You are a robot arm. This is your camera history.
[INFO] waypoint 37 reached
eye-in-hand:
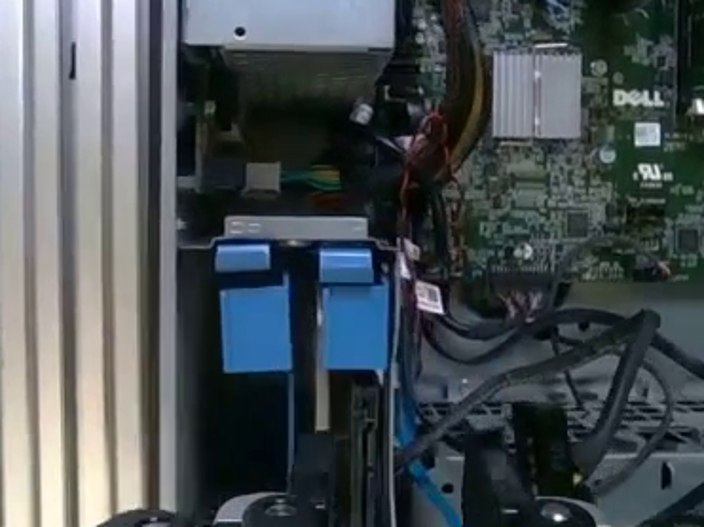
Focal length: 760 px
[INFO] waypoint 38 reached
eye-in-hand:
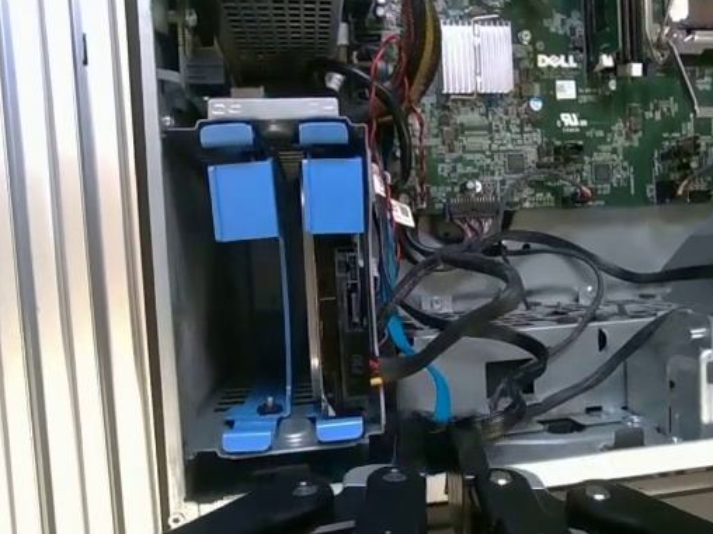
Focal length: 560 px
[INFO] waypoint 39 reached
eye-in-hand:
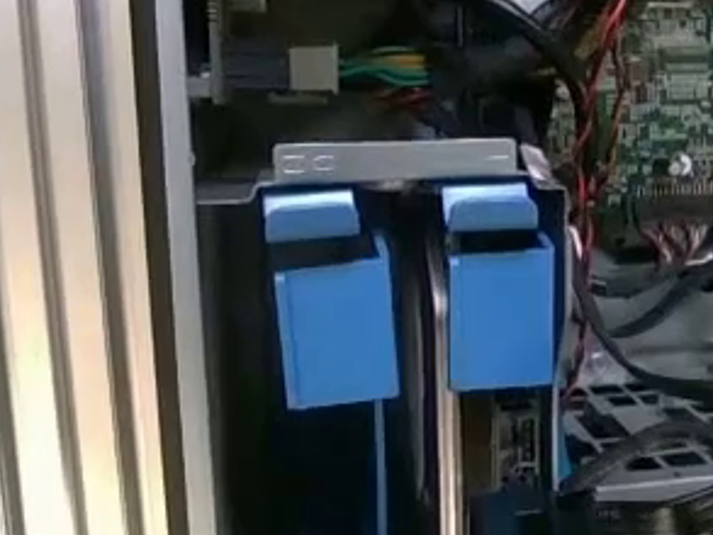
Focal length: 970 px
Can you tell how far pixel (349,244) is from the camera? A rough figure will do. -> Approximately 18 centimetres.
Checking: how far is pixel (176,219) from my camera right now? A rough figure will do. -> I'd estimate 16 centimetres.
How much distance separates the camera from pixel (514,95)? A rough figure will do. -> Somewhere near 26 centimetres.
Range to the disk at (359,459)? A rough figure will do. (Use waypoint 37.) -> I'd estimate 24 centimetres.
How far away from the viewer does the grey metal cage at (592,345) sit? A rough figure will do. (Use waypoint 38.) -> 27 centimetres from the camera.
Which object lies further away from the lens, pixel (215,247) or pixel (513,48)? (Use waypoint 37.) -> It's pixel (513,48).
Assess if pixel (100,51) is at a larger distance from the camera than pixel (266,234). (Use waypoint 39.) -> yes
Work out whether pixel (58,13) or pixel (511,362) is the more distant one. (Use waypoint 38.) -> Looks like pixel (58,13).
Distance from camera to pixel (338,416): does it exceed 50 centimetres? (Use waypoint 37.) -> no
